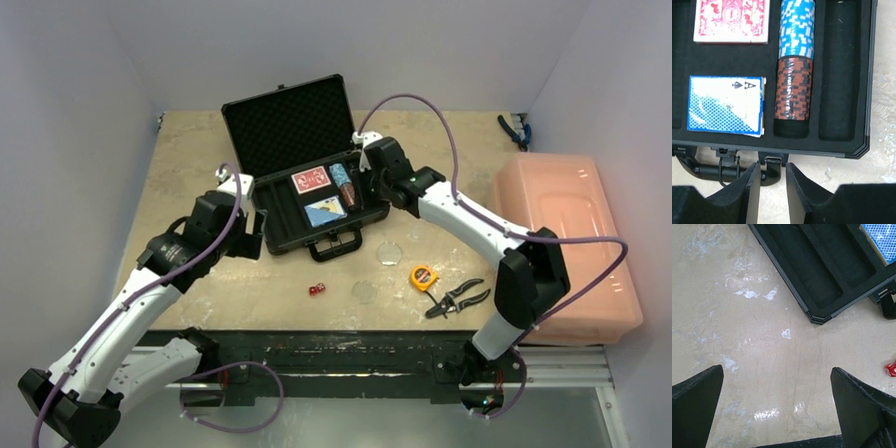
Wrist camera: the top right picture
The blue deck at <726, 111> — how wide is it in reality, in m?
About 0.090m across.

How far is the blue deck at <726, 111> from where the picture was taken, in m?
Estimated at 0.233m.

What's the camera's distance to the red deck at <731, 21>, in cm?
Roughly 23.8cm from the viewpoint.

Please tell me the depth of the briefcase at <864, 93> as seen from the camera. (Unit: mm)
The depth is 226mm.

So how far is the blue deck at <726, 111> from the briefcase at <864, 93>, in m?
Just about 0.157m.

